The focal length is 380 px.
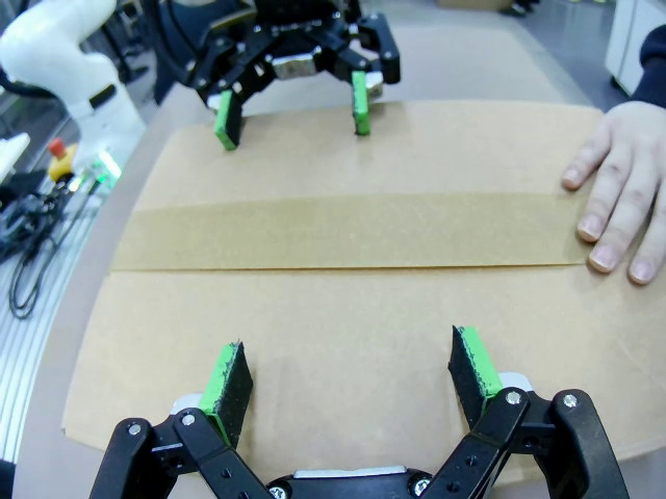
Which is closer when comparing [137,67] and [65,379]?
[65,379]

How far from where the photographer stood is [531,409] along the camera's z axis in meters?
0.09

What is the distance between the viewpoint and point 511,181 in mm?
197

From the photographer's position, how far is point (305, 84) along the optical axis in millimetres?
498

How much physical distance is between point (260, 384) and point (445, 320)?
0.271ft

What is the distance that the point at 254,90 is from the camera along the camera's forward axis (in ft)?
0.88

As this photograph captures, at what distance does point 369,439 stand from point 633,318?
0.13m

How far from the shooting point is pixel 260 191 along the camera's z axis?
0.22 metres

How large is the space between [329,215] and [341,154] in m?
0.05

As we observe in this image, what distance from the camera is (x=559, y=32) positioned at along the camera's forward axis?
2.61 metres

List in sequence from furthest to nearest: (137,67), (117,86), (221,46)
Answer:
(137,67), (117,86), (221,46)

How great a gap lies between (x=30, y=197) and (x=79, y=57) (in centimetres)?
37.4

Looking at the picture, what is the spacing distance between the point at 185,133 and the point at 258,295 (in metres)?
0.17

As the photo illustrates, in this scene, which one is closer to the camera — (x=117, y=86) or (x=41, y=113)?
(x=117, y=86)

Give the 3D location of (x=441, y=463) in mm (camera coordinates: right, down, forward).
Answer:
(41, 76, 123)

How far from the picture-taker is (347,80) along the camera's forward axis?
0.25 meters

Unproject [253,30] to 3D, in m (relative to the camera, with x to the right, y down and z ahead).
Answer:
(-0.060, -0.171, 0.246)

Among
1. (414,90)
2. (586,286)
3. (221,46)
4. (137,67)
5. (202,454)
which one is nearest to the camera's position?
(202,454)

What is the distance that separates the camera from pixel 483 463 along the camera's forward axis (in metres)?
0.07

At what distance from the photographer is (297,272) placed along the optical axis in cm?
18.2

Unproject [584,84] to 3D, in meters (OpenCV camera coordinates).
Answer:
(1.798, -1.237, 2.080)

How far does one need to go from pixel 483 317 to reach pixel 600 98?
278.3cm

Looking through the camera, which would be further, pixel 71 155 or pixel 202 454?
pixel 71 155
